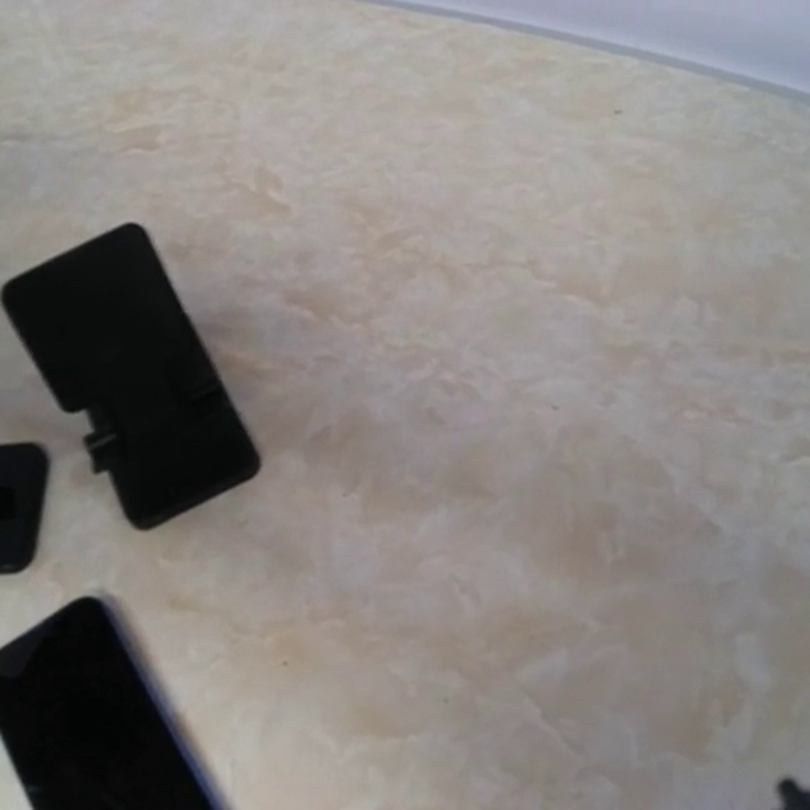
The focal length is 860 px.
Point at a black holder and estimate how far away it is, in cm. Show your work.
Pixel: (98, 316)
Opposite edges: (68, 411), (199, 344)
Apparent size = sqrt((199 - 68)^2 + (411 - 344)^2) = 147 px
True size ≈ 6.6 cm
Depth = focal length * true size / apparent size = 860 * 6.6 / 147 = 38.6 cm
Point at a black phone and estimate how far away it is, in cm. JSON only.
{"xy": [91, 741], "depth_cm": 34.3}
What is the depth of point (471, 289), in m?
0.459
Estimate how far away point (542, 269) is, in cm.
46.0
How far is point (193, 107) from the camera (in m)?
0.578
